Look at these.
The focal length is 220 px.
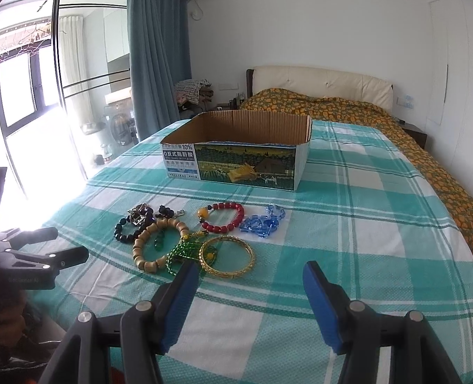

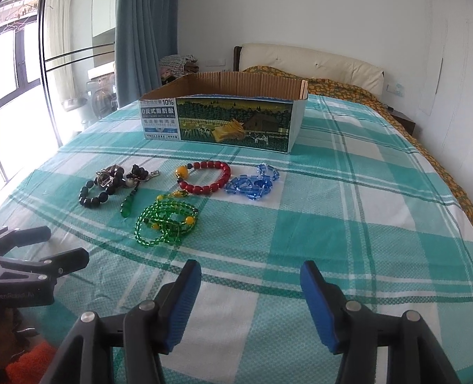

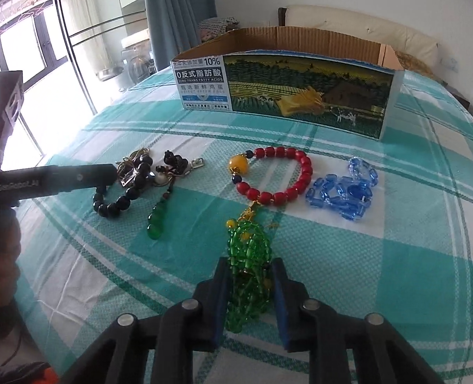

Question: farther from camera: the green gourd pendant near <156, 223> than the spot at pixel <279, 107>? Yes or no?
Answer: no

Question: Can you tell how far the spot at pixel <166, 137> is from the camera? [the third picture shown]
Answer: 0.25 m

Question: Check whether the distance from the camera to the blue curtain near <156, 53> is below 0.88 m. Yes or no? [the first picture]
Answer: no

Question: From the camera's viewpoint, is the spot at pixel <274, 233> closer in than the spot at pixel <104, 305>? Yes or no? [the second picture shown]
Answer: no

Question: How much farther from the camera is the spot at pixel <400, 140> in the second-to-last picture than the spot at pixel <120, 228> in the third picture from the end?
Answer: 0.08 m

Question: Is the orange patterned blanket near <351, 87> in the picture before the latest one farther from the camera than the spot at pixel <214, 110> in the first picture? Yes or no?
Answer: no

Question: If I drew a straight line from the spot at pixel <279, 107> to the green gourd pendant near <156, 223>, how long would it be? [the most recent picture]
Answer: 0.18 m

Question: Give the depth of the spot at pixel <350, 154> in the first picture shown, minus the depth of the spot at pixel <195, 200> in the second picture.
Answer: 0.25 m

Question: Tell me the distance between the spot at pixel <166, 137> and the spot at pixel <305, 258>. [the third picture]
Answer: 0.21 m

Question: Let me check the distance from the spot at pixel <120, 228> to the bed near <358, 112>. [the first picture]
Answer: 2.29 m

